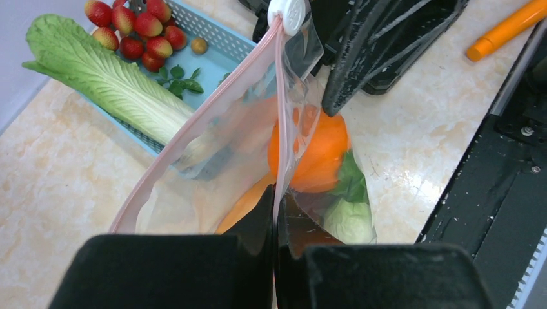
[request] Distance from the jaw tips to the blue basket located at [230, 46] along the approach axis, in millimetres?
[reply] 338 mm
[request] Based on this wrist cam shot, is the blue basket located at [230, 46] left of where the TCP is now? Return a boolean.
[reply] true
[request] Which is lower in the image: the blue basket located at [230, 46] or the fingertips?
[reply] the fingertips
